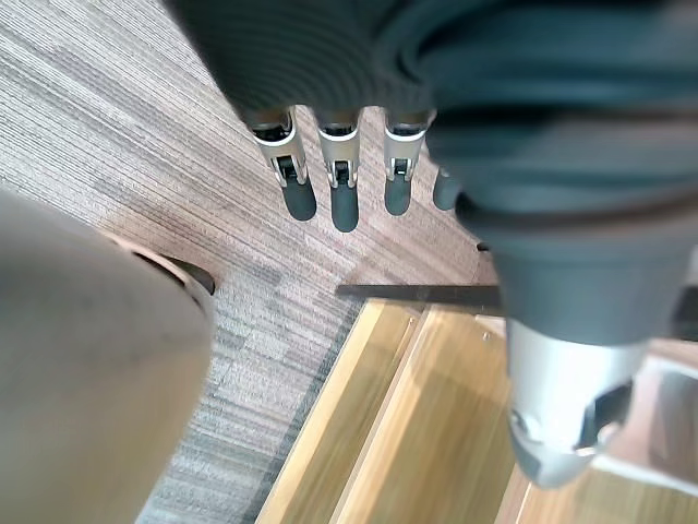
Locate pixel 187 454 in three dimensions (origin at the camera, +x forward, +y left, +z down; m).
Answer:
(0.500, 0.261, 0.279)

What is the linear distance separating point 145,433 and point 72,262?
3.27 inches

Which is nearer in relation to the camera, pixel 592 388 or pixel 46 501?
pixel 592 388

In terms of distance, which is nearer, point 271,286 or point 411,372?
point 411,372

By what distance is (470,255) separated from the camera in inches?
29.30

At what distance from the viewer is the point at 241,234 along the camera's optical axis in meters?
0.538

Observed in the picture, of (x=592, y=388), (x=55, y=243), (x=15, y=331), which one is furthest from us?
(x=55, y=243)

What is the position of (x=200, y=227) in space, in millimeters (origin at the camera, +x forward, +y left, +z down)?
(513, 247, -68)

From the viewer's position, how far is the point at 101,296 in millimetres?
135

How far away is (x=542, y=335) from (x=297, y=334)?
0.540 m

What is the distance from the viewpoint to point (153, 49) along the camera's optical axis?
49.0cm

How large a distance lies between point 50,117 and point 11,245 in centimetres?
49.2

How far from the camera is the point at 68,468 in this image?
10.7 cm

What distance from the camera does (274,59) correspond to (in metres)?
0.068

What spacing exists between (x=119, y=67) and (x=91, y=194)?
191 millimetres

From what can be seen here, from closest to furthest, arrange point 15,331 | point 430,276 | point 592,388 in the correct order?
point 592,388 → point 15,331 → point 430,276

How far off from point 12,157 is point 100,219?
0.404 ft

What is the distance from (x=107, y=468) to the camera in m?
0.126

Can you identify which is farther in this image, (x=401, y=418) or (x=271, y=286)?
(x=271, y=286)

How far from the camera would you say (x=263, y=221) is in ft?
1.814

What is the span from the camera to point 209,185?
1.705 feet

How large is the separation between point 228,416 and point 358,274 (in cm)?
32.3

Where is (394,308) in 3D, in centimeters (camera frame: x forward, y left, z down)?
(51.9, -5.7, 5.8)
